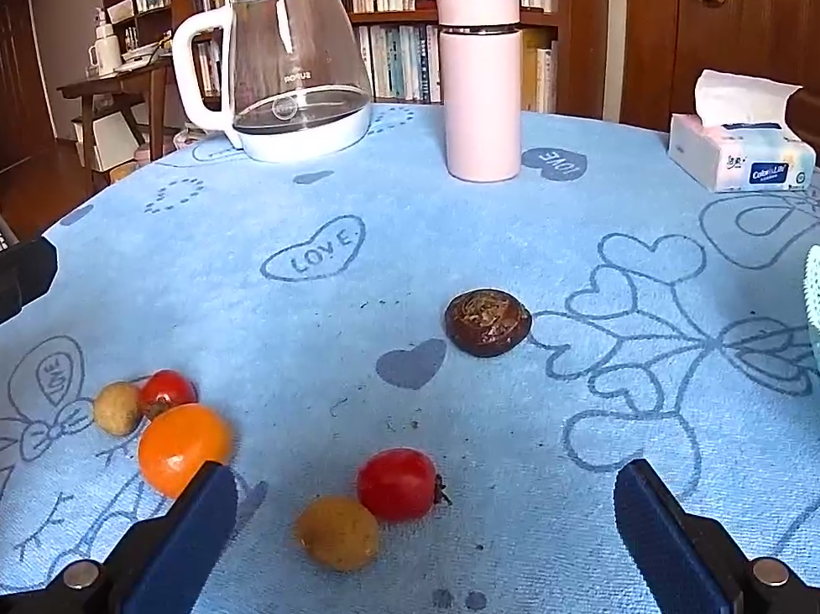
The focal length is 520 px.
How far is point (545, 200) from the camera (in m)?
0.37
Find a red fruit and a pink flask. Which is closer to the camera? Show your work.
Red fruit: pixel (400, 483), depth ≈ 17.2 cm
Pink flask: pixel (479, 18), depth ≈ 32.7 cm
Comparison: 17.2 < 32.7
Closer: red fruit
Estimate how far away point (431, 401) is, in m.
0.23
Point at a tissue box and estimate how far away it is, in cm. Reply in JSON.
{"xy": [727, 158], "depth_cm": 36.6}
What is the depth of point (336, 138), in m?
0.48
